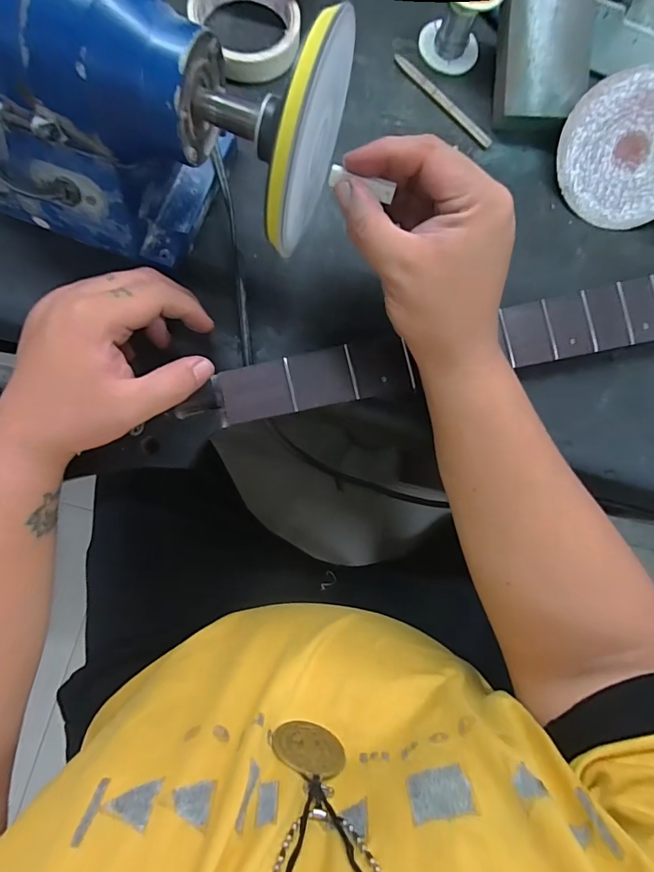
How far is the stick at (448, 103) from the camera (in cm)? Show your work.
Edge pixels: (394, 55), (490, 147)
Physical size ≈ 11.6 cm
Size in the image = √((490 - 394)² + (147 - 55)²) = 133 px
Focal length ≈ 440 px
Depth = focal length · physical size / size in the image = 440 · 11.6 / 133 = 38.4 cm
